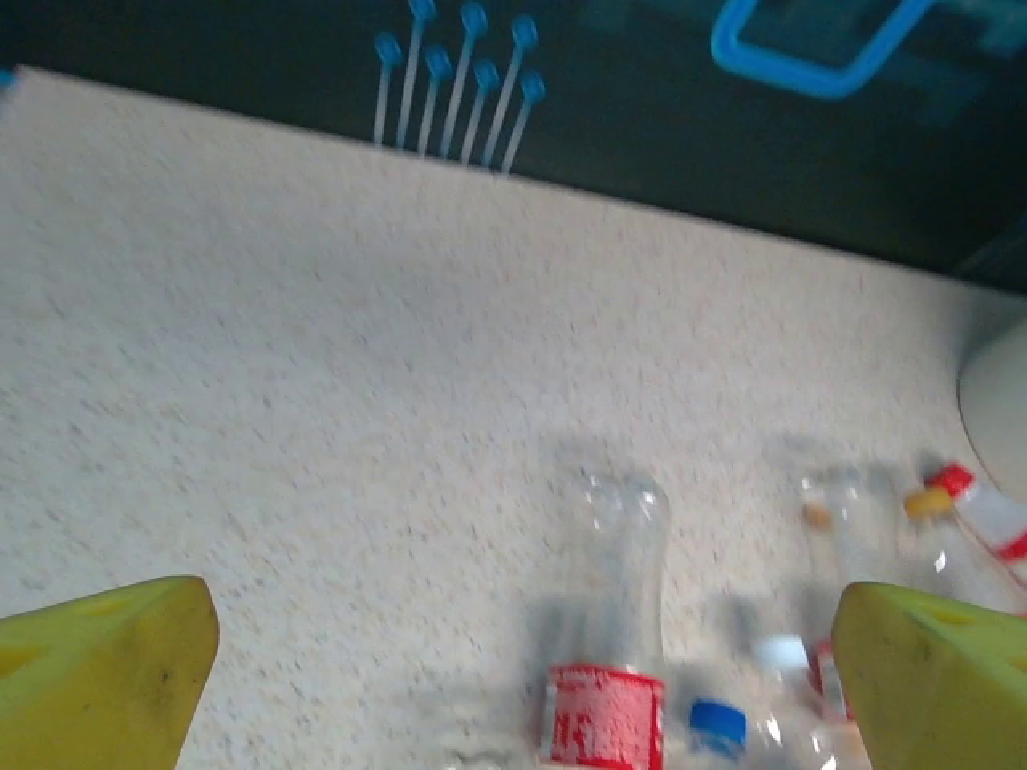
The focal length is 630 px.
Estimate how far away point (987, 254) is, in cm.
63.2
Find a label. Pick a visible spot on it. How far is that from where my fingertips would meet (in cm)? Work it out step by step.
Where the fingertips would meet: pixel (521, 613), depth ~ 9.3 cm
Label: pixel (604, 713), depth ~ 30.0 cm
Forward = object depth - fingertip depth = 30.0 - 9.3 = 20.7 cm
Right of the fingertips ~ 4.3 cm
Down from the fingertips ~ 12.5 cm
Distance = sqrt(forward**2 + right**2 + down**2) = sqrt(20.7**2 + 4.3**2 + 12.5**2) = 24.6 cm
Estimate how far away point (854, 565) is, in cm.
45.2
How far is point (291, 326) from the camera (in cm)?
41.8
